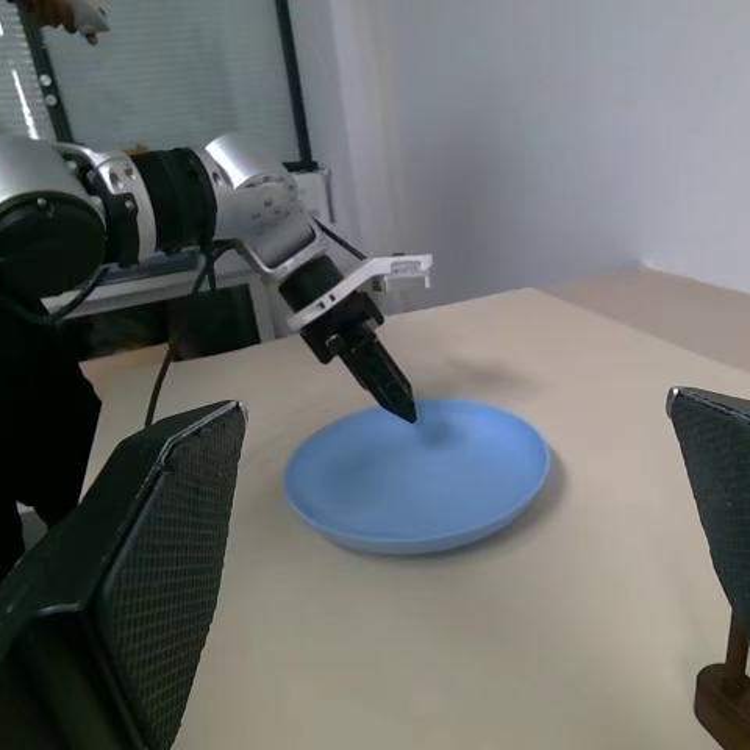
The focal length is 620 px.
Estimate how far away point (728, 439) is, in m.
0.08
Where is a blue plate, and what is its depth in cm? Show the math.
Location: (386, 485)
Edges: (288, 498), (549, 458)
Size in pixels = sqrt((549 - 288)**2 + (498 - 458)**2) = 264 px
Physical size ~ 18.4 cm
Depth = focal length * physical size / size in pixels = 620 * 18.4 / 264 = 43.2 cm
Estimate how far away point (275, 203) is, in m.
0.44
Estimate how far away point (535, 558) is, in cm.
36.1
